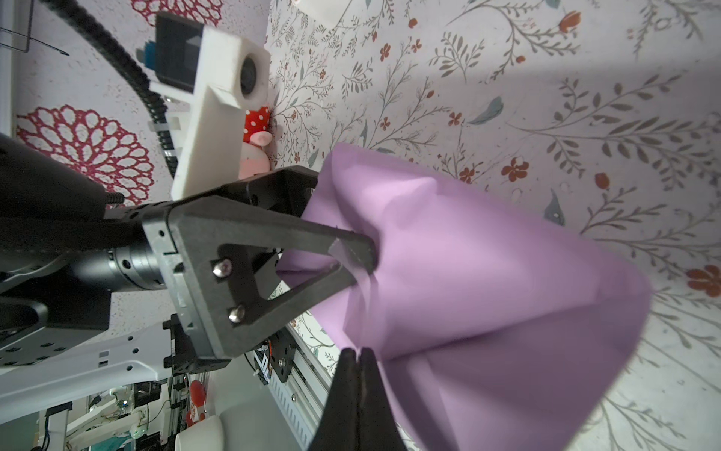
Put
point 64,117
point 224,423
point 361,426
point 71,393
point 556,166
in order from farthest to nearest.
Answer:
point 224,423 > point 64,117 > point 71,393 > point 556,166 > point 361,426

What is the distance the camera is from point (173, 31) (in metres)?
0.120

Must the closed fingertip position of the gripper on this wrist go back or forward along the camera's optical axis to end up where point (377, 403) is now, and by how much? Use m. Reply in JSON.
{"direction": "back", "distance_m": 0.027}

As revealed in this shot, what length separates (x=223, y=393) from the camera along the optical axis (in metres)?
0.651

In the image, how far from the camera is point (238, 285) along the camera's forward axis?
0.364 feet

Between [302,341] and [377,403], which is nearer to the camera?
[377,403]

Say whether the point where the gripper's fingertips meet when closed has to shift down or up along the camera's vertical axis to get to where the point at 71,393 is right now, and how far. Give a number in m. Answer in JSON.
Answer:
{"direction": "down", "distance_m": 0.130}

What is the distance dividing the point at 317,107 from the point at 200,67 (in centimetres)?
28.6

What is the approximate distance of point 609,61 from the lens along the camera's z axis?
15.4 centimetres

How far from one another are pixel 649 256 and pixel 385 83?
10.19 inches

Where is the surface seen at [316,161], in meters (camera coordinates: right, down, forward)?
(-0.063, -0.084, 0.387)

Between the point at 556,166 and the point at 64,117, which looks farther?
the point at 64,117

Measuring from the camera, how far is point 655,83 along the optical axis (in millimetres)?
140

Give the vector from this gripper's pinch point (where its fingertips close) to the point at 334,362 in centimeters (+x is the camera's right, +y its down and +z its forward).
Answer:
(-3.1, 12.1, 23.4)

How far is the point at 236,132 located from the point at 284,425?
0.452m

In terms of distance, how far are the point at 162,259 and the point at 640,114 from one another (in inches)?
10.22

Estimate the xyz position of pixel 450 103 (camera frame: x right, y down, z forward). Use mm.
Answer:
(85, -99, 230)

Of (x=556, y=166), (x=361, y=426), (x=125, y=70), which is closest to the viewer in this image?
(x=361, y=426)

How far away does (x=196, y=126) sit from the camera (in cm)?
12.8

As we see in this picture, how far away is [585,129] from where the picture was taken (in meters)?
0.161

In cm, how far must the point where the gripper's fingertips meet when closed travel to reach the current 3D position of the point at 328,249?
4.3

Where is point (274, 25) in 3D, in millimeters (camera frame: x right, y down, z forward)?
(-174, -381, 528)

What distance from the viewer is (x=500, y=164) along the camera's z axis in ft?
0.643

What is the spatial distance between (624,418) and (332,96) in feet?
1.306

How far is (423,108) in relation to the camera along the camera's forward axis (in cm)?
25.0

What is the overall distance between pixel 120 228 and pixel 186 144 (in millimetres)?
57
